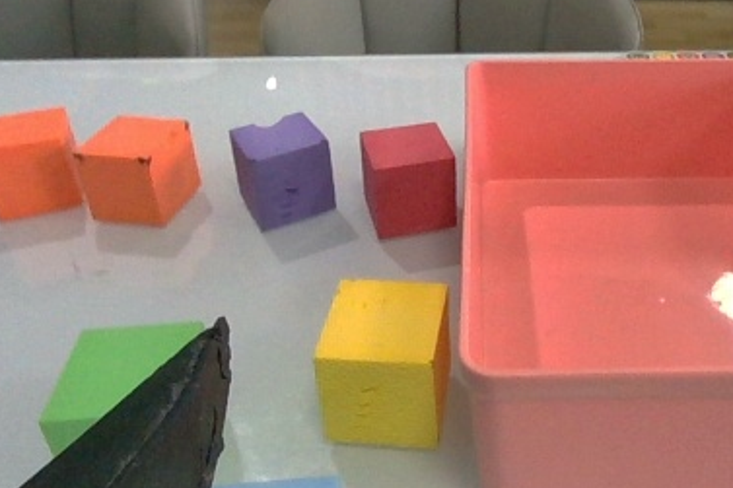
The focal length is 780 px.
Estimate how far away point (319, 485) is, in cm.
31.4
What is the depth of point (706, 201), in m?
0.603
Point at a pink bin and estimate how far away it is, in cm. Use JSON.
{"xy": [691, 247], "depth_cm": 55.2}
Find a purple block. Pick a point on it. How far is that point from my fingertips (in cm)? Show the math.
Where the fingertips would meet: pixel (517, 338), depth ≈ 10.0 cm
Purple block: pixel (284, 170), depth ≈ 56.6 cm
Ahead = object depth − fingertip depth = 56.6 − 10.0 = 46.6 cm
Right of the fingertips ≈ -13.3 cm
Down from the fingertips ≈ -1.9 cm
Straight-line distance = √(ahead² + right² + down²) = √(46.6² + (-13.3)² + (-1.9)²) = 48.5 cm
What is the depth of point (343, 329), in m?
0.395
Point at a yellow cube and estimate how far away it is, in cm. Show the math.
Pixel: (383, 348)
Opposite edges: (379, 444), (386, 282)
Span in the image = √((386 − 379)² + (444 − 282)²) = 162 px
True span ≈ 8.4 cm
Depth = focal length × true span / span in the image = 780 × 8.4 / 162 = 40.4 cm
